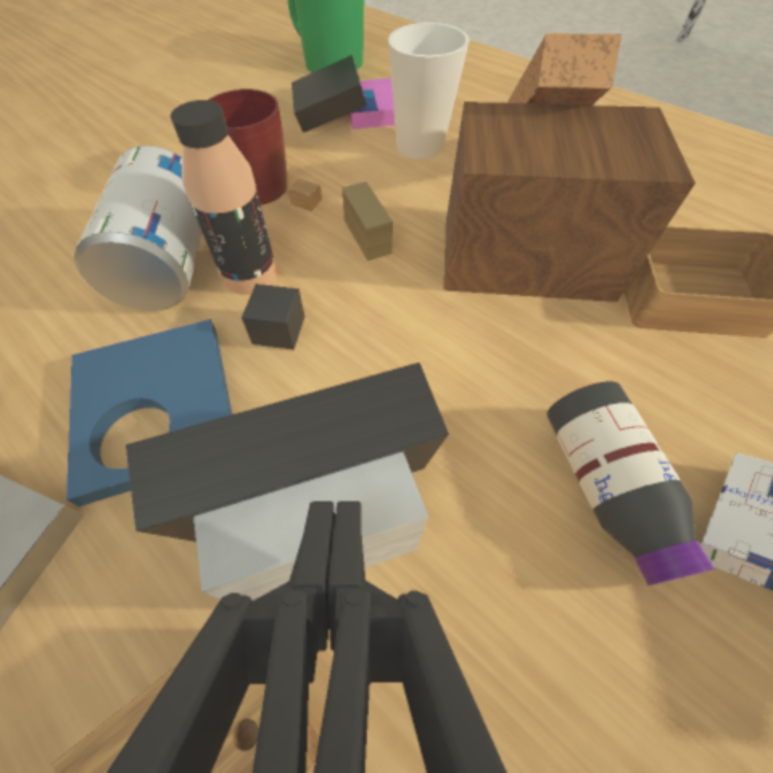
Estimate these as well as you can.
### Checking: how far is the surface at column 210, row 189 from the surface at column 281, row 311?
9 cm

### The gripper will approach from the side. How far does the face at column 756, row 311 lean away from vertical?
0 deg

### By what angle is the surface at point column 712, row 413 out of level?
0 deg

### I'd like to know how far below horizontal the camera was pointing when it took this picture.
58 deg

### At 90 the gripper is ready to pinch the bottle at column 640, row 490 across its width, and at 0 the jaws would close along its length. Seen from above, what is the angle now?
79 deg

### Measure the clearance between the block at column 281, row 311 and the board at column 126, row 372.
2 cm

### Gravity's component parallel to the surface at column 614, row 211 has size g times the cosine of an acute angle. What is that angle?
0 deg

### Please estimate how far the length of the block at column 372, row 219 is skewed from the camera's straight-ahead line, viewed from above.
24 deg

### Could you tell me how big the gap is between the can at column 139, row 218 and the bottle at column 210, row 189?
1 cm

